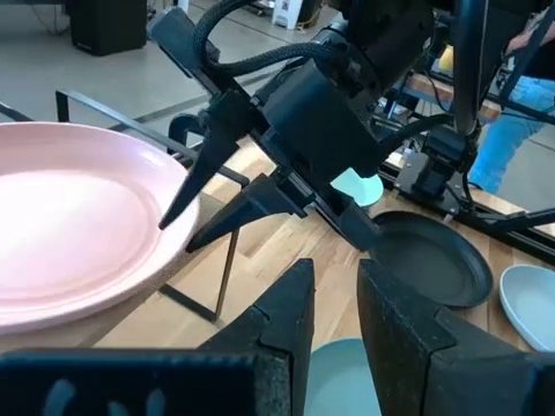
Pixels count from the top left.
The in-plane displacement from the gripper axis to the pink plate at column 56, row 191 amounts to 197 millimeters left and 25 millimeters down.
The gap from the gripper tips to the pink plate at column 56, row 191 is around 260 millimeters.
